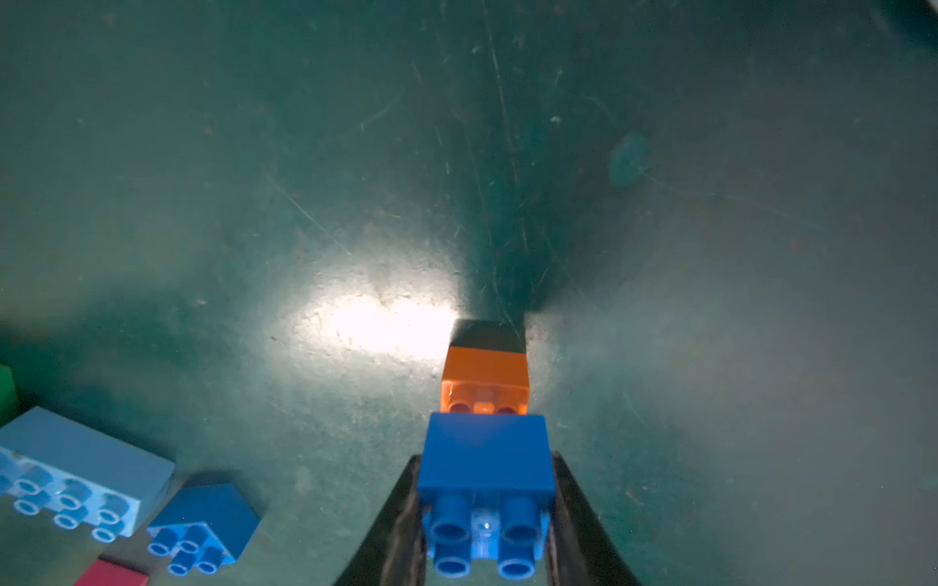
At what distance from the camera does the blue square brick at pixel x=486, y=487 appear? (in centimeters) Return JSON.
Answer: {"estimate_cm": 7.3}
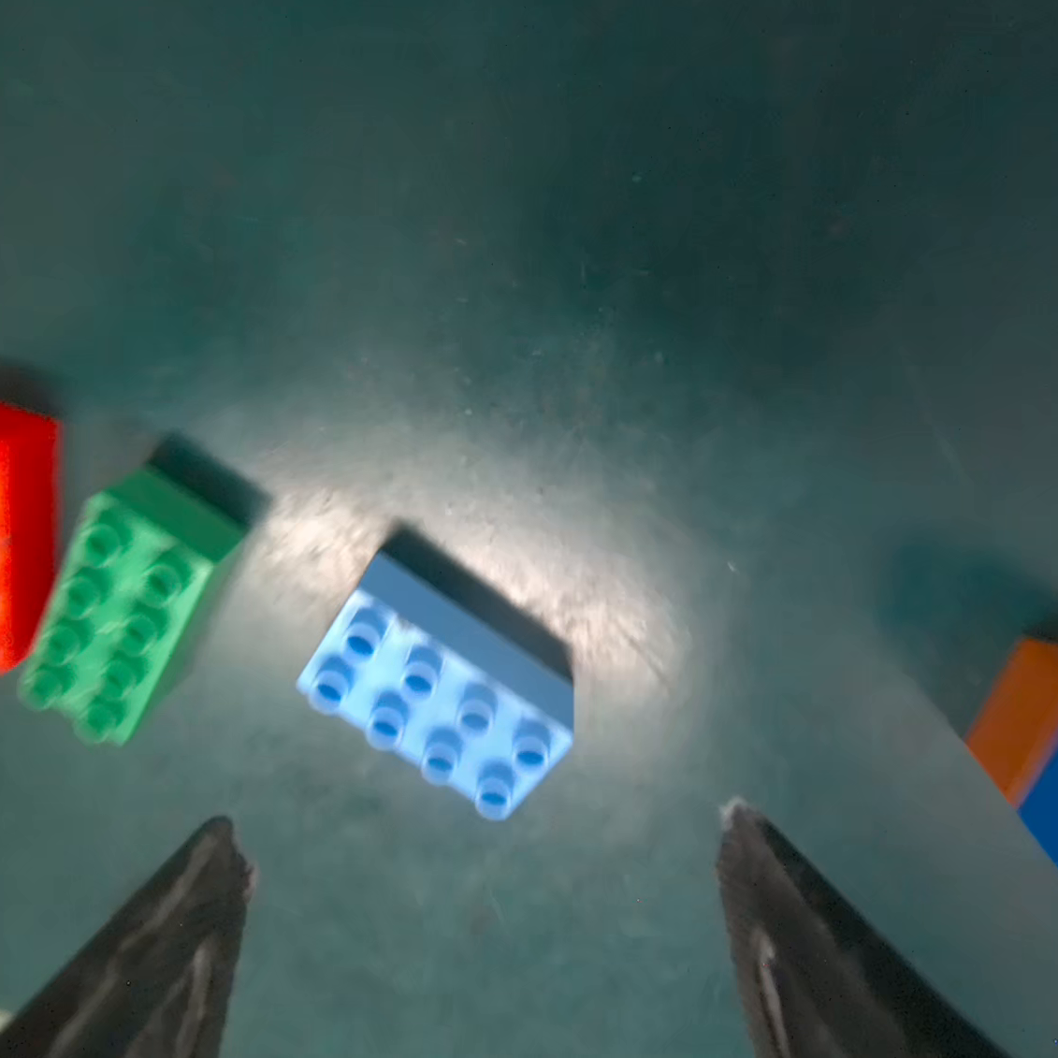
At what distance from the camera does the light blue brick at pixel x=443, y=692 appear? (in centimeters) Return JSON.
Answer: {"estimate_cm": 15.3}
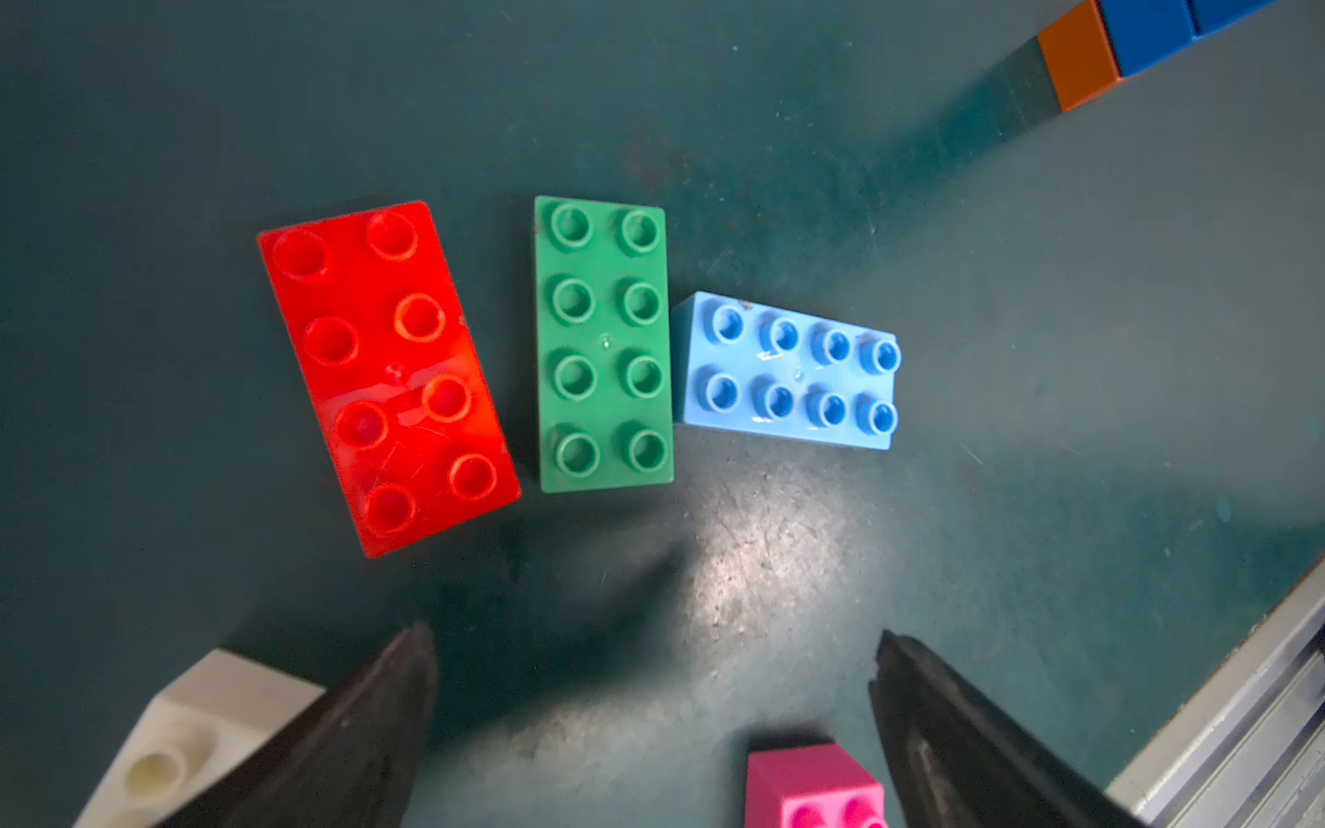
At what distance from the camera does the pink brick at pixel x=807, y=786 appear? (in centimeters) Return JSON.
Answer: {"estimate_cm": 11.8}
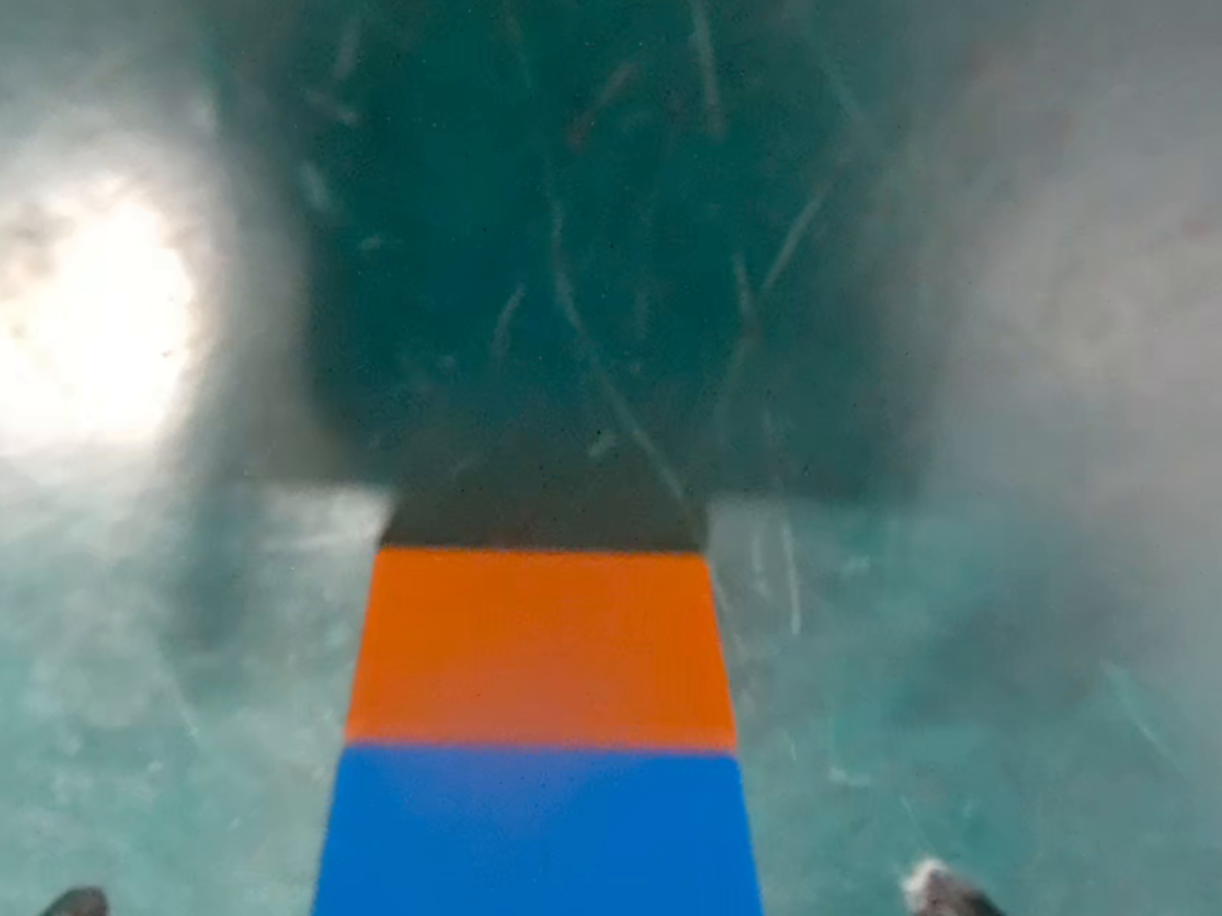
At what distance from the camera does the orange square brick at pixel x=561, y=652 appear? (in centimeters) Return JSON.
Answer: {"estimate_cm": 7.9}
